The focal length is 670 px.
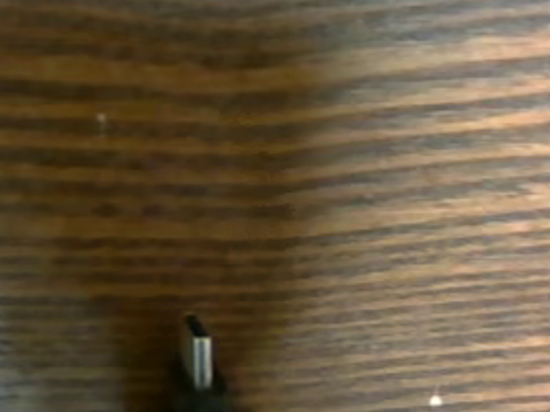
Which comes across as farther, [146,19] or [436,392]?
[436,392]

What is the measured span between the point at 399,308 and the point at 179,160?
38mm

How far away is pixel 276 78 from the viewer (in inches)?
3.32

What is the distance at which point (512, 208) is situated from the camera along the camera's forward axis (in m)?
0.095

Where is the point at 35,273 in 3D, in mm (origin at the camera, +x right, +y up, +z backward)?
(-32, -9, -86)

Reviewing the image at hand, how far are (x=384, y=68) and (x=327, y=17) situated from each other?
0.010 m

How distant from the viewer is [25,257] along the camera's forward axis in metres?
0.085

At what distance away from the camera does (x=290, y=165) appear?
0.288ft

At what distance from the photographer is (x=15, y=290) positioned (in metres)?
0.086

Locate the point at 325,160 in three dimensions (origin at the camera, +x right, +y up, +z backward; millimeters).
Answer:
(6, 6, -89)

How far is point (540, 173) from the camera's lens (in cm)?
9.4

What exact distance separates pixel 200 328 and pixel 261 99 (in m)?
0.032

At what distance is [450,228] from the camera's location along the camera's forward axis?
0.309ft

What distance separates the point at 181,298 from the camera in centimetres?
9.1

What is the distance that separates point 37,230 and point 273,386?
4.0cm

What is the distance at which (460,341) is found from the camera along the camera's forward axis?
100 mm

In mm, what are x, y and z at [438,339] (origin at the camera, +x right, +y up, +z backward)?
(23, -19, -99)

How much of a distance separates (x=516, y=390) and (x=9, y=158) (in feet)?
0.265

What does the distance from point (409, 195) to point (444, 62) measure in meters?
0.018
